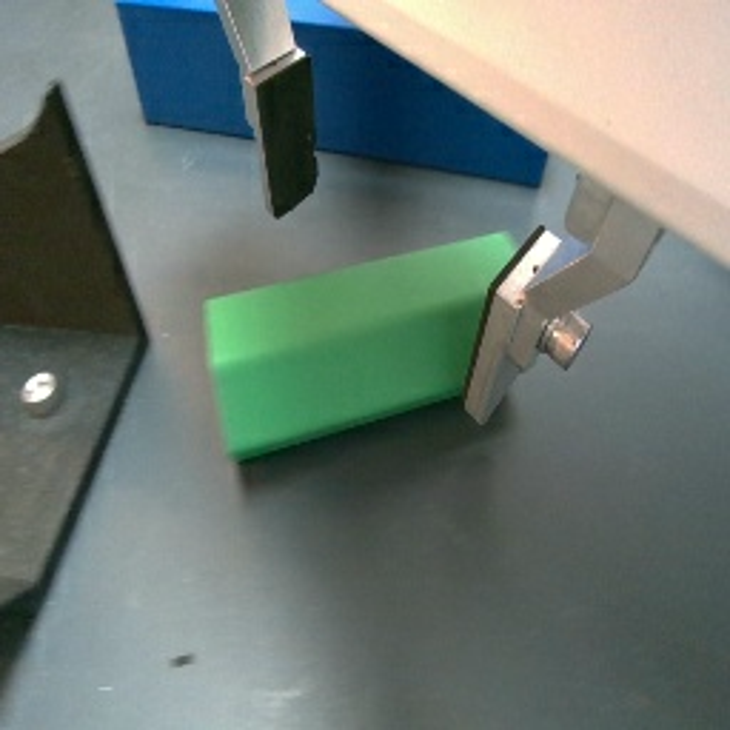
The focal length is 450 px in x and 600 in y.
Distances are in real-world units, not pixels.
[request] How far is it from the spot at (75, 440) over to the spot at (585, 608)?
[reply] approximately 16.0 centimeters
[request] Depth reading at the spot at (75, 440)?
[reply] approximately 14.3 centimeters
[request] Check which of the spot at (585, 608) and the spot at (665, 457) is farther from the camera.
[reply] the spot at (665, 457)
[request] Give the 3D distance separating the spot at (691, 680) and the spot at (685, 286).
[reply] approximately 13.2 centimeters
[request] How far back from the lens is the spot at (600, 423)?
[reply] approximately 15.7 centimeters
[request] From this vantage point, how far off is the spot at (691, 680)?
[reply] approximately 11.6 centimeters
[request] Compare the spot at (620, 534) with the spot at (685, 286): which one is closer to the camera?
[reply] the spot at (620, 534)
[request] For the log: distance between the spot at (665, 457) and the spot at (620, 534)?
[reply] approximately 3.2 centimeters
